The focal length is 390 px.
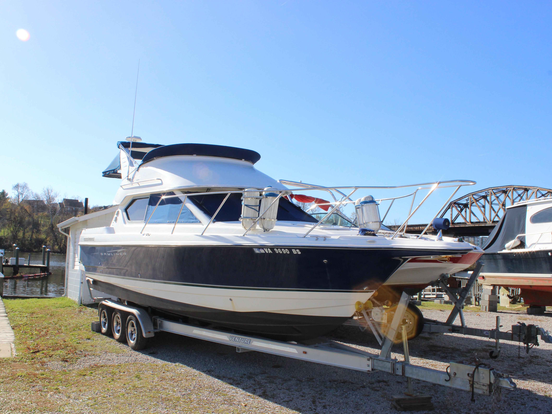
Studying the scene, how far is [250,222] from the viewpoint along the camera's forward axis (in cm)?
425

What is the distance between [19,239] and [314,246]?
5943 centimetres

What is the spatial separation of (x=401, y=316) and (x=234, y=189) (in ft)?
9.42

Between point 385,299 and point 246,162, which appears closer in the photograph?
point 385,299

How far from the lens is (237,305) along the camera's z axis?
4.33 meters

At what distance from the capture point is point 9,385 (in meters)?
4.12

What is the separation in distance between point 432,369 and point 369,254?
1143mm

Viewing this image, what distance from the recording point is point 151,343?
20.3ft

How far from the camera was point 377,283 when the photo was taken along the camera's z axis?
3.71m

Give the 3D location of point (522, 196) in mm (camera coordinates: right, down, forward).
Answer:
(29593, -1238, 46619)

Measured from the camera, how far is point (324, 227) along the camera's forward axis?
183 inches

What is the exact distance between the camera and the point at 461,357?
224 inches

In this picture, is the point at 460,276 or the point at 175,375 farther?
the point at 460,276

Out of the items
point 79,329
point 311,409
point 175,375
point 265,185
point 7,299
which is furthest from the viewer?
point 7,299

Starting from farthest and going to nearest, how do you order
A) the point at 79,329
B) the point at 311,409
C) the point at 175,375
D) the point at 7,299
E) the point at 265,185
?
the point at 7,299 → the point at 79,329 → the point at 265,185 → the point at 175,375 → the point at 311,409

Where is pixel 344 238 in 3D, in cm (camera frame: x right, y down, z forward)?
(68, 31, 386)

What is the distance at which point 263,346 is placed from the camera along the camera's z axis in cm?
430

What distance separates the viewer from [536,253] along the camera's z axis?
967 cm

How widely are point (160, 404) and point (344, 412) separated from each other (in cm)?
177

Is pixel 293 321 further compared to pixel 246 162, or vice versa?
pixel 246 162

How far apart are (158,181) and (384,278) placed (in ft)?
13.1

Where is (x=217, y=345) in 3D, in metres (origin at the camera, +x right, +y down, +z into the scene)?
(-0.96, 2.25, 6.24)

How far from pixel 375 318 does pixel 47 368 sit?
13.3 feet
